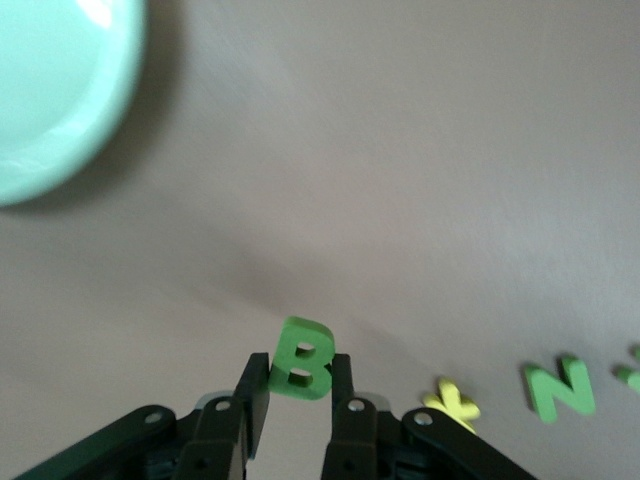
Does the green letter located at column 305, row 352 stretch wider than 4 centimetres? No
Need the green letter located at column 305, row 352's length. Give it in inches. Approximately 1.3 inches
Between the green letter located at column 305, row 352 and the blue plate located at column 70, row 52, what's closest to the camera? The green letter
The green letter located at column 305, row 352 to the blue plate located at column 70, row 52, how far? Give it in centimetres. Approximately 19.4 centimetres
